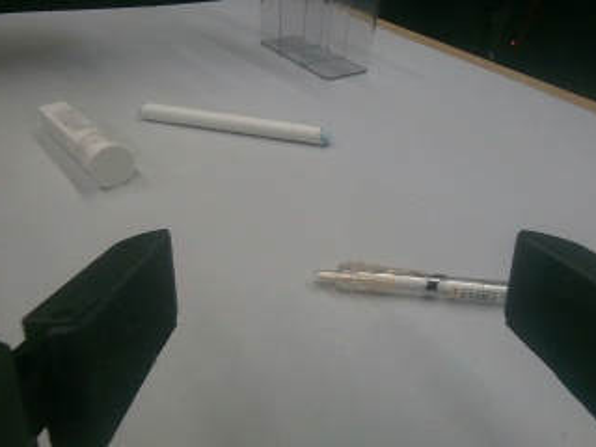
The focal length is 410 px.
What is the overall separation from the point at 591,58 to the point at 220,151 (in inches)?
55.92

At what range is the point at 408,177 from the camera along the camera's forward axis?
281mm

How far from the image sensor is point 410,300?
19.8 cm

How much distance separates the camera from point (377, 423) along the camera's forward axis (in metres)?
0.151

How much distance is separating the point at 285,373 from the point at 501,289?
4.50 inches

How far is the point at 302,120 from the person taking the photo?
331mm

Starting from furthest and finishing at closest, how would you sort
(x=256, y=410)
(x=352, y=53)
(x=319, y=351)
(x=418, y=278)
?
(x=352, y=53), (x=418, y=278), (x=319, y=351), (x=256, y=410)

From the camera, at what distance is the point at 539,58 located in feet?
4.130

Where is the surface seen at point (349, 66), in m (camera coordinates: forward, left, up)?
(0.426, -0.054, 0.166)

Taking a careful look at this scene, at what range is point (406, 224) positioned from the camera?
0.796 feet

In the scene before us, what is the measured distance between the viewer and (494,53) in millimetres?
1302

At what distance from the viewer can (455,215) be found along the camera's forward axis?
254 millimetres

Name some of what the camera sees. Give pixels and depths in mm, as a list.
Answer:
- tube (88,144): 235 mm
- pen (410,282): 198 mm
- organizer (319,32): 399 mm
- stick (235,121): 300 mm

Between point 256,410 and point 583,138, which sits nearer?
point 256,410

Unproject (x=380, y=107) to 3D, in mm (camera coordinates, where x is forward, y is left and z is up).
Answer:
(365, -75, 105)

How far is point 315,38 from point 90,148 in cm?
25.9

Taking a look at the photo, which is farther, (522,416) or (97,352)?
(522,416)

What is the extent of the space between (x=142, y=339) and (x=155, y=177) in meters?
0.190
